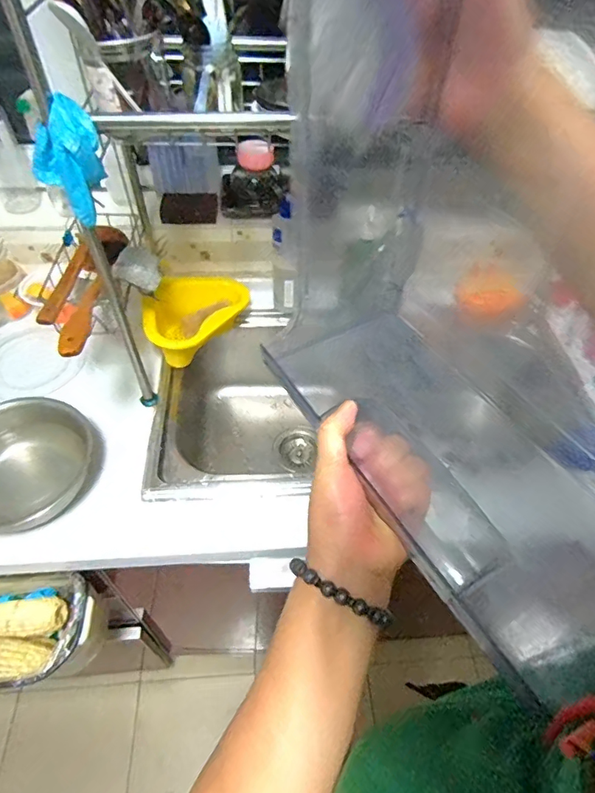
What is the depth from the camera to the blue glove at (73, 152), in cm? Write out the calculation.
Edges: (54, 93), (93, 227)
Physical size across the line of sight ≈ 14.5 cm
Apparent size = √((93 − 54)² + (227 − 93)²) = 140 px
Focal length ≈ 470 px
Depth = focal length × physical size ÷ apparent size = 470 × 14.5 ÷ 140 = 48.7 cm
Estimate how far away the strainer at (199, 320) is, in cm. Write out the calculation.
Edges: (165, 360), (245, 286)
Physical size across the line of sight ≈ 20.5 cm
Apparent size = √((245 − 165)² + (360 − 286)²) = 109 px
Depth = focal length × physical size ÷ apparent size = 470 × 20.5 ÷ 109 = 88.4 cm
